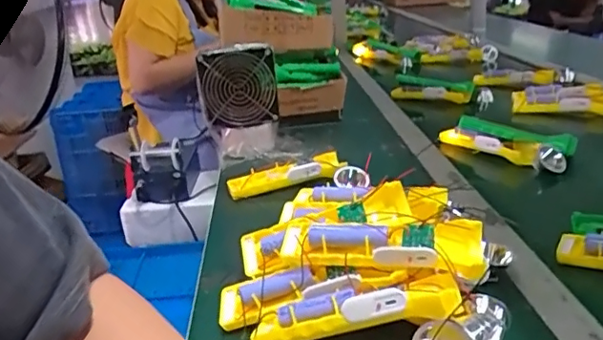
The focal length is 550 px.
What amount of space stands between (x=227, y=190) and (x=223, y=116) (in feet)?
0.544

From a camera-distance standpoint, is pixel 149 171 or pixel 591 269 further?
pixel 149 171

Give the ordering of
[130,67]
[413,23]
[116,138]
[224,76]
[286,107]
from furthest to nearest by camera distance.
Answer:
1. [413,23]
2. [116,138]
3. [130,67]
4. [286,107]
5. [224,76]

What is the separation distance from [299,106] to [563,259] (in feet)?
1.813

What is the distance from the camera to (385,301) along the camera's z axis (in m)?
0.407

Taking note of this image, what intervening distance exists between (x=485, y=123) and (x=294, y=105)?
0.337 metres

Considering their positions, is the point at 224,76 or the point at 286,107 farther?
the point at 286,107

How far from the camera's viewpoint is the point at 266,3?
3.484 ft

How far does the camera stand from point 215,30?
168.9cm

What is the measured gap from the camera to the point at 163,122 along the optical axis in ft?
5.393

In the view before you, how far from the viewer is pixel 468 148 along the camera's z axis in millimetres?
834

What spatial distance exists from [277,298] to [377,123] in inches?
22.73

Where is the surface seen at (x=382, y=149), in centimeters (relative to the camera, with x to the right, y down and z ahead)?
(12.8, -3.3, 88.0)

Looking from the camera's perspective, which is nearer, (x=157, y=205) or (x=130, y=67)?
(x=157, y=205)

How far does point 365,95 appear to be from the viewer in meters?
1.160

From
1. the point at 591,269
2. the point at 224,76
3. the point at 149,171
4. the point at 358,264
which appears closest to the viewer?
the point at 358,264

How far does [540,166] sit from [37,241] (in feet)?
2.141

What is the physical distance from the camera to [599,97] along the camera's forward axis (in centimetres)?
95.4

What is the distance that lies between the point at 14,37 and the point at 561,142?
1.133 meters

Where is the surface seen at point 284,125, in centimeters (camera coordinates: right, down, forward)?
(-3.0, -8.1, 100.6)

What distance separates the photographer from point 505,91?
114.8 cm

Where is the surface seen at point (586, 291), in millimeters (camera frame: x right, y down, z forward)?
(288, 123, 560)

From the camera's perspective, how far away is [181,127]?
1610mm
